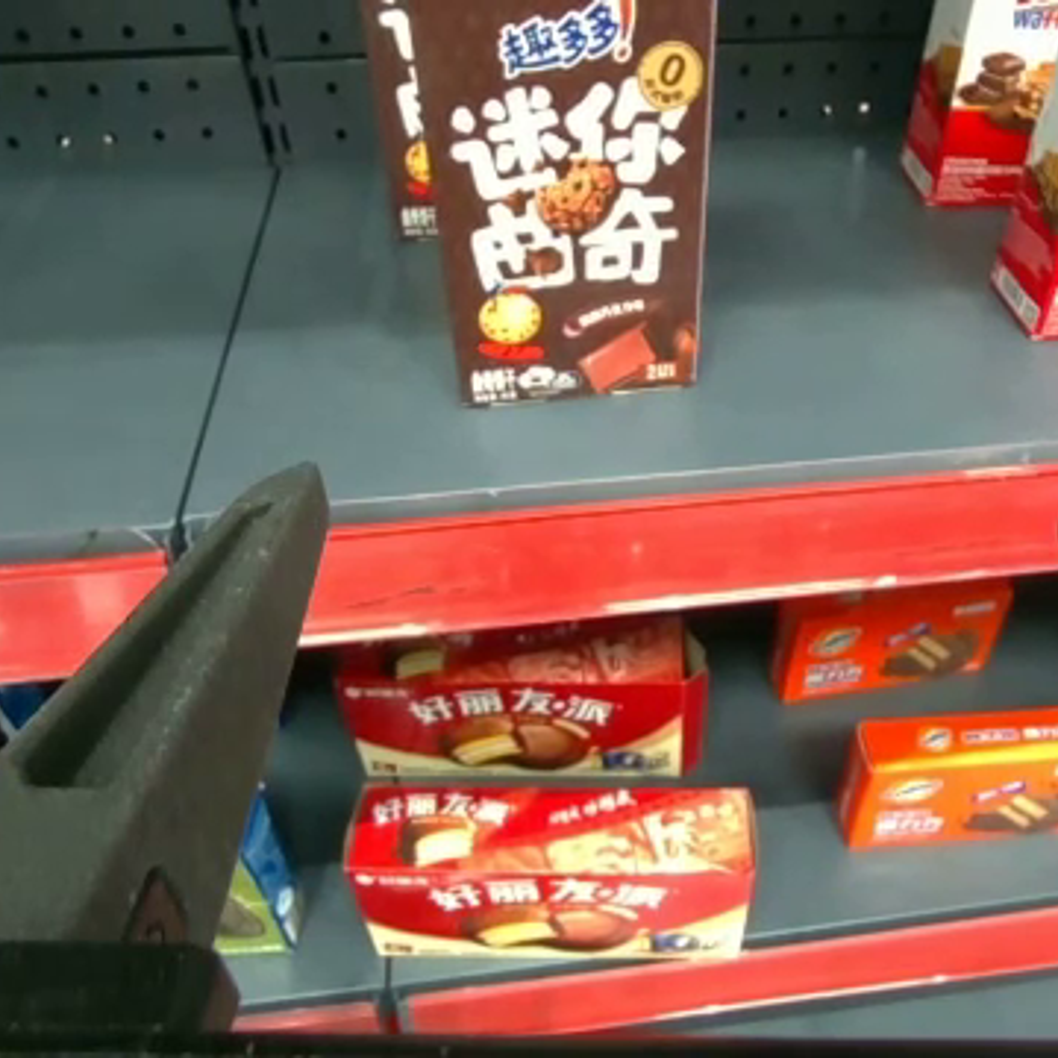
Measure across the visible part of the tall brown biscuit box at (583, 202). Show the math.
Physical size ≈ 8.9 cm
Endpoints: (436, 202), (703, 202)
Size in pixels = 703 - 436 = 267 px
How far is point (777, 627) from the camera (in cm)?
74.4
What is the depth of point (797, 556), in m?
0.362
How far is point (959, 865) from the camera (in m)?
0.682
